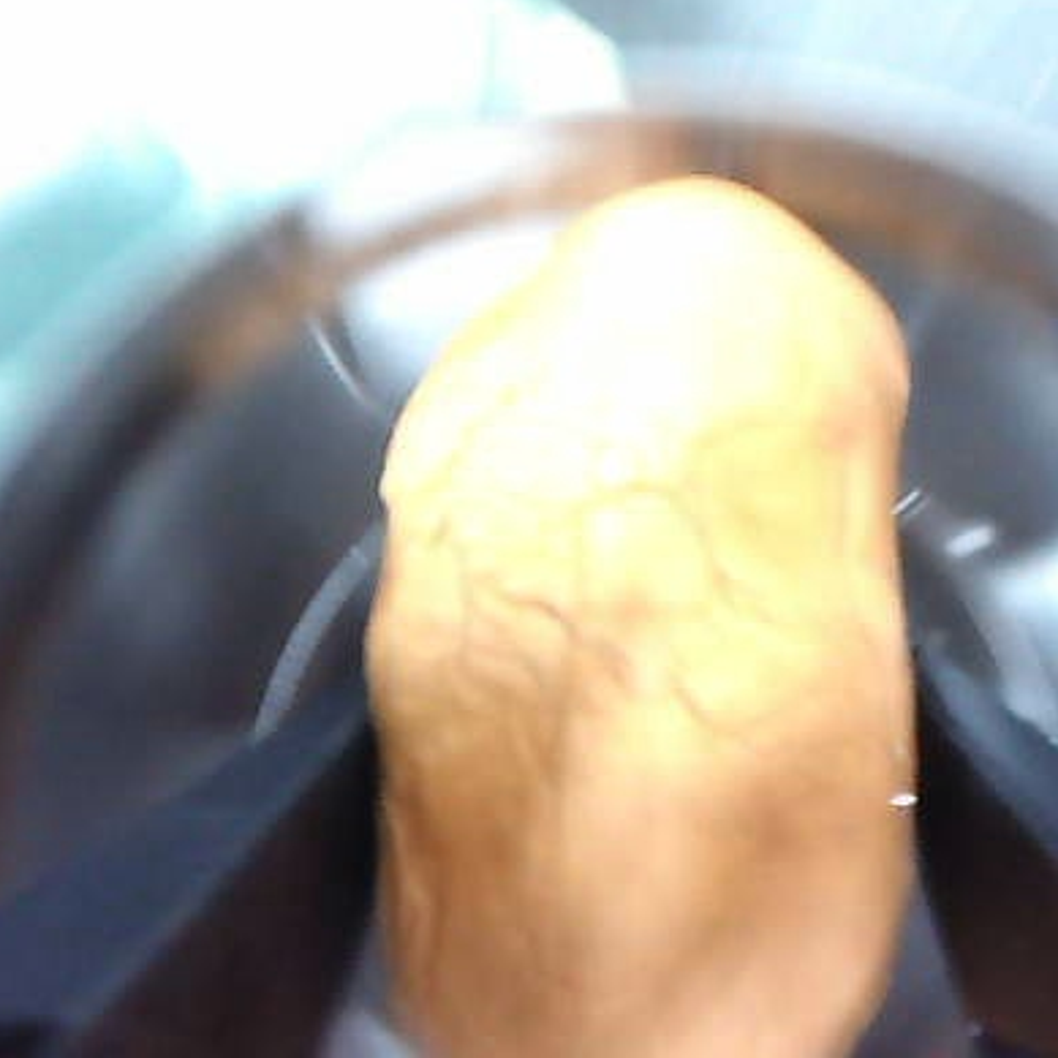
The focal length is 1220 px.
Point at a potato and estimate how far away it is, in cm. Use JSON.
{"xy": [640, 654], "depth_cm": 8.9}
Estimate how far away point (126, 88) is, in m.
0.17
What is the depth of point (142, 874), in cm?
8.1
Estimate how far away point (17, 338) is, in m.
0.16
